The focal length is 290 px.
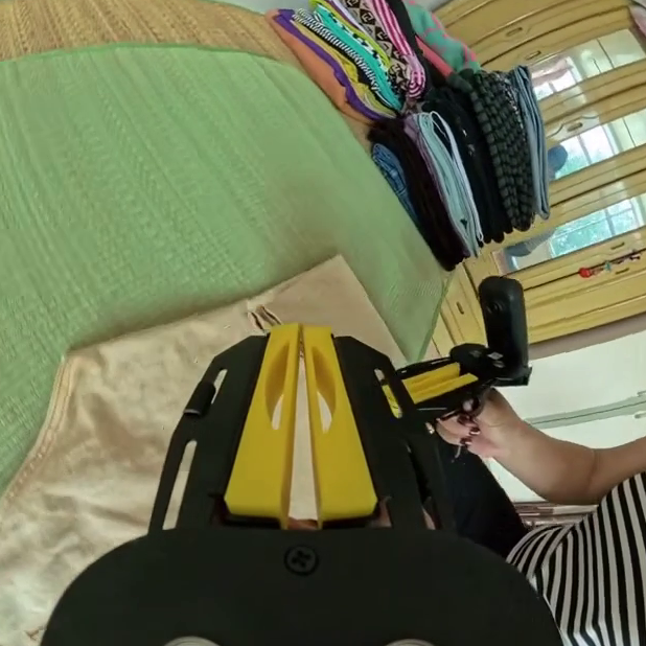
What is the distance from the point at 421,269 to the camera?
699mm

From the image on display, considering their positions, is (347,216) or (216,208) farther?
(347,216)

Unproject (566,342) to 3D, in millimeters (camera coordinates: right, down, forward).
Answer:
(1554, 100, 1500)

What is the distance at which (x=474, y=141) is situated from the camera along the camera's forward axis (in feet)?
1.979

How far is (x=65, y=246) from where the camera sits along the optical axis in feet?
0.644

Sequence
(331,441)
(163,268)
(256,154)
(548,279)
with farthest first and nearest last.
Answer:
(548,279) → (256,154) → (163,268) → (331,441)

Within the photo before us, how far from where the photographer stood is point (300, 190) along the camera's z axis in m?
0.459

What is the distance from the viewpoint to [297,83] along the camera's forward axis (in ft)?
1.866

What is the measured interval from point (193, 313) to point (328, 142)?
1.633ft

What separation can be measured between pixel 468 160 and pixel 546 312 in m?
1.397

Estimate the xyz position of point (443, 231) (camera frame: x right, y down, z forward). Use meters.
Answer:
(0.328, -0.249, 0.740)

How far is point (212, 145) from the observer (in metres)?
0.348

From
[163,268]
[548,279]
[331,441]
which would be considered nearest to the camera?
[331,441]

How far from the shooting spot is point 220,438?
0.239 feet

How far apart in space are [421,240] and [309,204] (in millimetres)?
410

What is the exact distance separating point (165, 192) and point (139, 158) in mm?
56

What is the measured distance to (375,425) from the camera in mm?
80

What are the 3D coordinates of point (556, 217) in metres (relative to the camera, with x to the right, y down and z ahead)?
(1.256, -0.573, 1.234)

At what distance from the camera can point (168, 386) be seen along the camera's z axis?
242mm

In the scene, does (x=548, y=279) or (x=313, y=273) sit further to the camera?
(x=548, y=279)

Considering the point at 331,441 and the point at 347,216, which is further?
the point at 347,216

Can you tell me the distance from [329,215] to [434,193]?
1.250ft

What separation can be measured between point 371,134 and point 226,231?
58.2 cm
